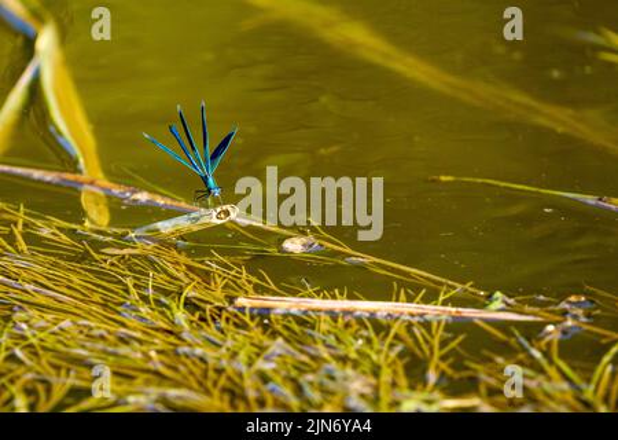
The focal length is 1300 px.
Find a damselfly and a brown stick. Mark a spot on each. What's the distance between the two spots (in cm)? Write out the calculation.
Damselfly: pixel (195, 157), depth ≈ 60.2 cm
Brown stick: pixel (374, 308), depth ≈ 48.1 cm
Offset in the image plane ≈ 9.9 cm
Depth offset = 60.2 - 48.1 = 12.1 cm
Distance = √(offset in the image plane² + depth offset²) = √(9.9² + 12.1²) = 15.6 cm
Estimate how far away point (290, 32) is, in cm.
71.9
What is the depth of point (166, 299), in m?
0.487
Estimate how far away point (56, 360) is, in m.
0.457
